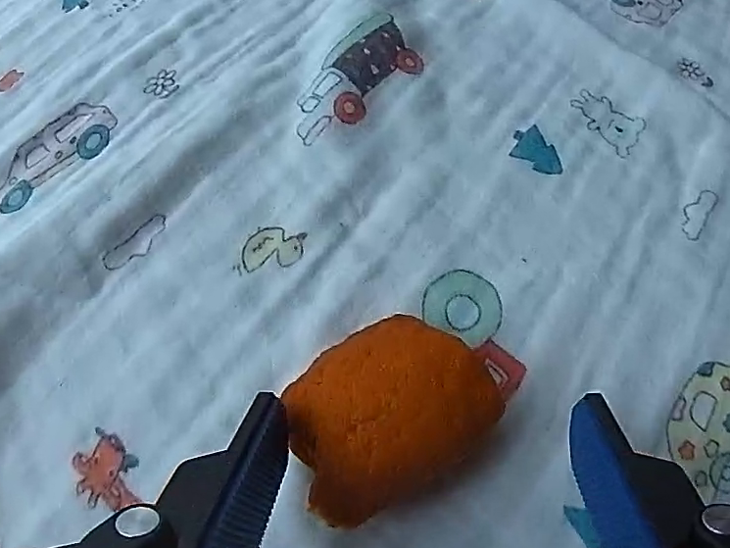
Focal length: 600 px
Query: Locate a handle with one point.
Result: I don't see any handle in this image.
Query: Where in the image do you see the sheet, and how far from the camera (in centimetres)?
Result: (x=231, y=28), 20.1cm
